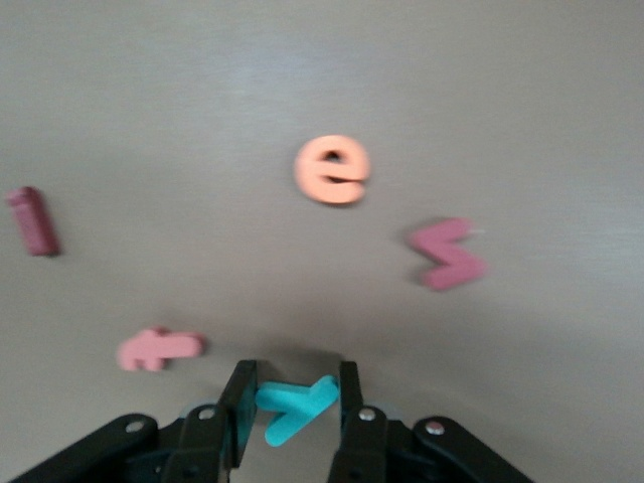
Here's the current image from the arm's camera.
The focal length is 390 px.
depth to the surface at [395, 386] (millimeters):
162
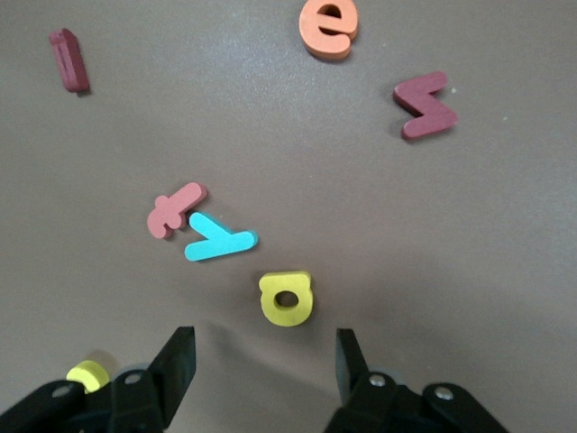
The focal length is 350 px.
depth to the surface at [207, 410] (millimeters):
183
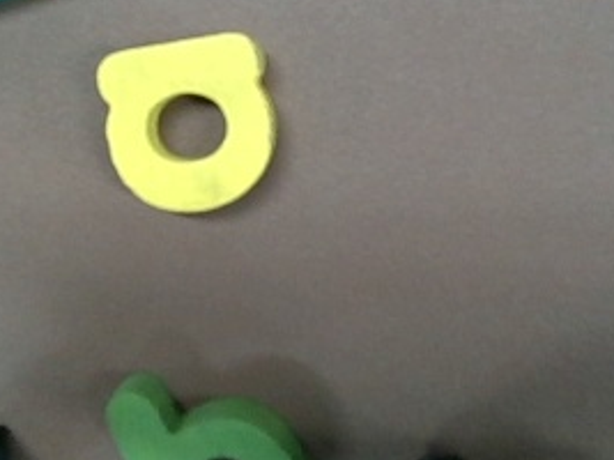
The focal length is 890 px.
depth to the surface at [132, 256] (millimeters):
142
